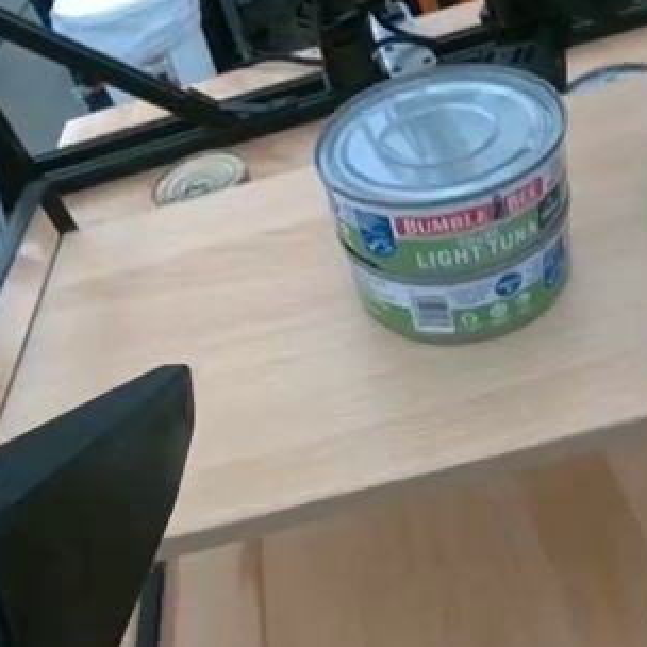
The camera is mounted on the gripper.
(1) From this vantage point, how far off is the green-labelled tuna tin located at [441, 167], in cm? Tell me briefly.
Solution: The camera sees the green-labelled tuna tin located at [441, 167] at a depth of 22 cm.
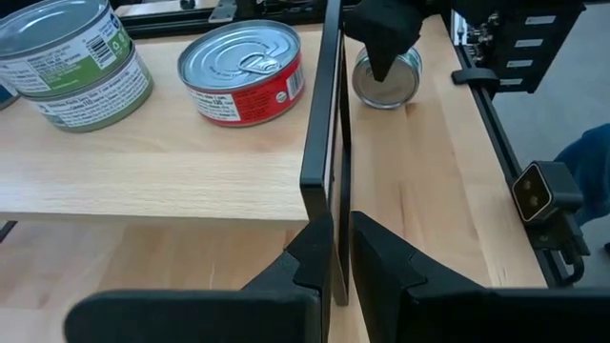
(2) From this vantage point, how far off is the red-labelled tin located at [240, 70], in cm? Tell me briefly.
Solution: The camera sees the red-labelled tin located at [240, 70] at a depth of 21 cm.
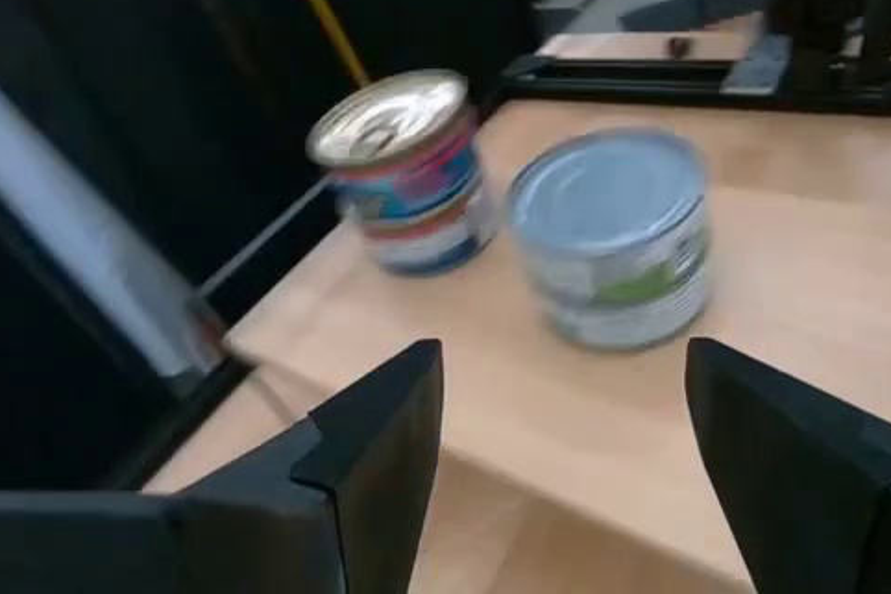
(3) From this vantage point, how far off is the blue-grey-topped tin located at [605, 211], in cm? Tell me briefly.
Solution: The camera sees the blue-grey-topped tin located at [605, 211] at a depth of 25 cm.
